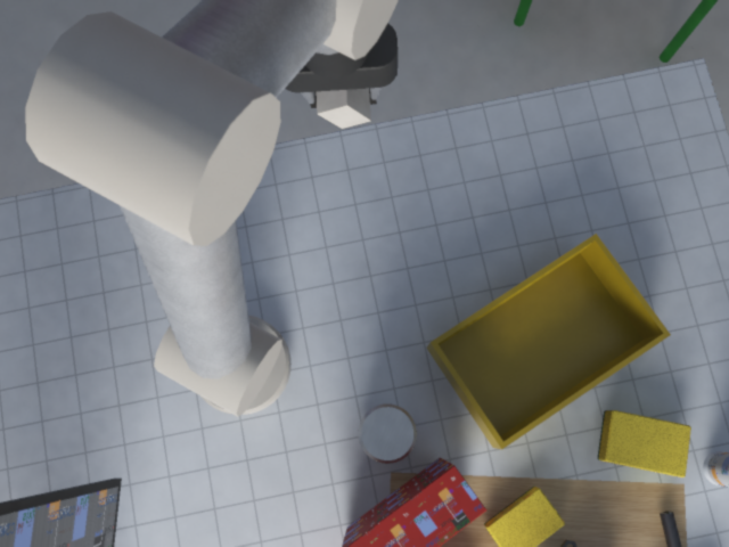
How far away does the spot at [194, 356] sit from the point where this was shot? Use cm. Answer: 77.8 centimeters.
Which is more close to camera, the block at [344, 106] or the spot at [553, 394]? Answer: The block at [344, 106].
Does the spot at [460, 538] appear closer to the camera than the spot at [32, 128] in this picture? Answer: No.
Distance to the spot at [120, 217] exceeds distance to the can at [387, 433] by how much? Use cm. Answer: 17.6 centimeters.
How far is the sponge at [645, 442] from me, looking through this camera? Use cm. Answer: 99.7 centimeters.
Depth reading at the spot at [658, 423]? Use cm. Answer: 100.2 centimeters.
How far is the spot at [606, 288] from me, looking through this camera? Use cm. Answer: 107.6 centimeters.
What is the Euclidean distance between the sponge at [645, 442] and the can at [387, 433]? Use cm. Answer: 35.4 centimeters.
